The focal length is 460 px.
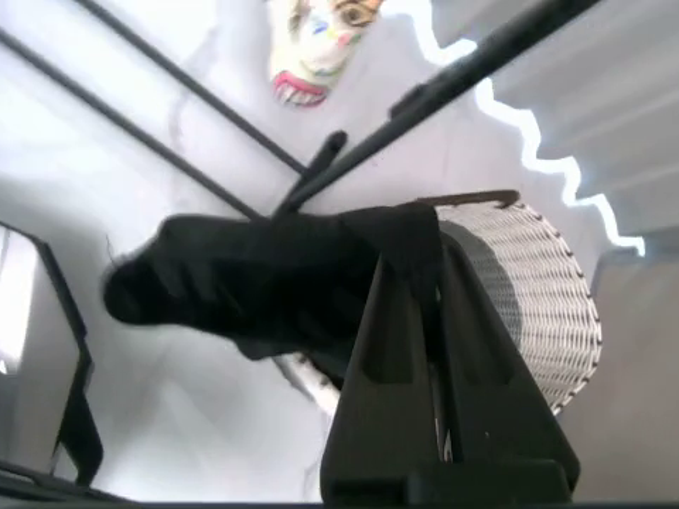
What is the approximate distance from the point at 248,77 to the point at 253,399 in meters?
0.640

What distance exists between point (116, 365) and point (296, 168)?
492 millimetres

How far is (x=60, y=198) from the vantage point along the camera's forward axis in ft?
2.619

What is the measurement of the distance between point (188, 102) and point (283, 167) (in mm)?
213

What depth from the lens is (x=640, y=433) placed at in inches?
40.78

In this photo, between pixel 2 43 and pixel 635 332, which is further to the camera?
pixel 635 332

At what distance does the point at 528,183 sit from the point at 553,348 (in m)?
0.637

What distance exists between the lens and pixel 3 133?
77.7 cm

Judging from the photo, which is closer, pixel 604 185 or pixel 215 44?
pixel 215 44

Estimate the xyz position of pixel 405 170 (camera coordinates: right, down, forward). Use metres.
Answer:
(0.160, -0.201, 1.077)

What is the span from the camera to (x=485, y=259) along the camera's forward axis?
77.6 cm

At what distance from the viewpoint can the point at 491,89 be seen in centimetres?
116.0

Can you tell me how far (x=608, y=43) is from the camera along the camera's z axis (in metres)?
0.905

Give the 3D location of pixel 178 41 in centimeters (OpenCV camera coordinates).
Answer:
(-30.4, -41.0, 90.3)

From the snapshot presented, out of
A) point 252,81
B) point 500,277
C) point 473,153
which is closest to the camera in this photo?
point 500,277

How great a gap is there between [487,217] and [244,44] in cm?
63.0

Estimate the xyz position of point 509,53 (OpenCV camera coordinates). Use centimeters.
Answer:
(15.2, -18.0, 39.2)

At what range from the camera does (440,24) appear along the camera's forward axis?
1065mm

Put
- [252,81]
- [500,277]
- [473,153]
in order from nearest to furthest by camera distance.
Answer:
[500,277] < [252,81] < [473,153]

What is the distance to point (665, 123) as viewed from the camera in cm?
98.0

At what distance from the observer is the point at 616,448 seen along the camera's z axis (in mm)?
1058

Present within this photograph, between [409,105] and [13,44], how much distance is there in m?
0.694
